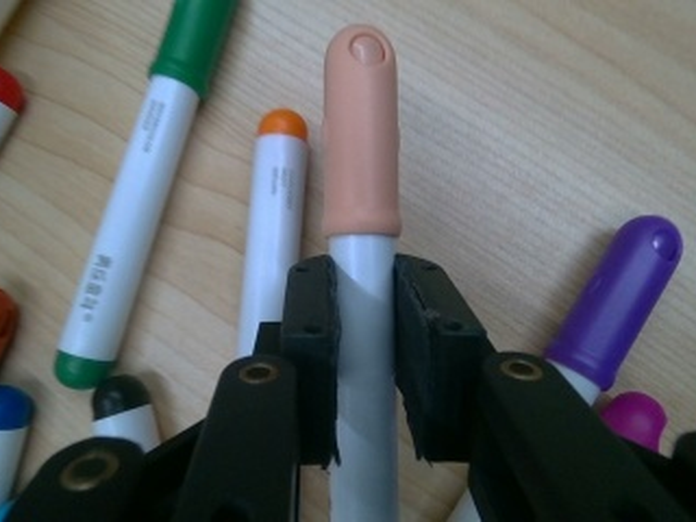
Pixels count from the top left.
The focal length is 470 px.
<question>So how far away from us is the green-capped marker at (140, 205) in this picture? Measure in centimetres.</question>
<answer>12.7 centimetres</answer>
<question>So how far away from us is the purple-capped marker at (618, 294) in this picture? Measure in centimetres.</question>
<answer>11.9 centimetres</answer>
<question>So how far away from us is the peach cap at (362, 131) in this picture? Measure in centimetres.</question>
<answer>9.4 centimetres</answer>
